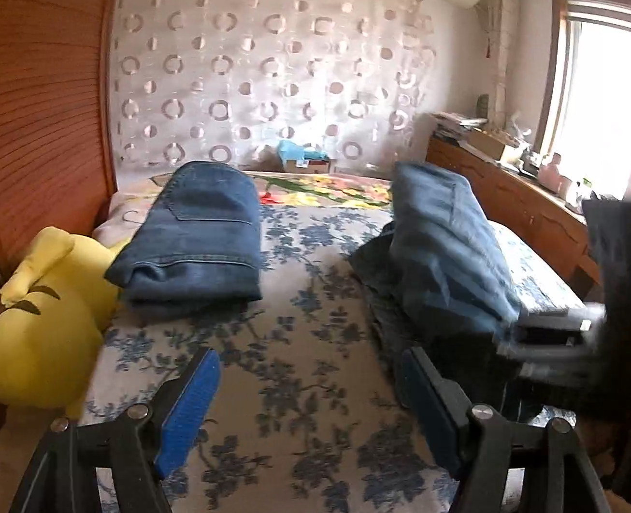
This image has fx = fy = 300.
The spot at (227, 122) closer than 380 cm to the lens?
Yes.
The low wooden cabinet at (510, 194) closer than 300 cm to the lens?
Yes.
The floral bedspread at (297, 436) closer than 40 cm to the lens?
Yes.
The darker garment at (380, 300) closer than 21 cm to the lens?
No.
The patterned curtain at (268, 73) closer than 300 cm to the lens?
Yes.
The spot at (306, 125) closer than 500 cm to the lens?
Yes.
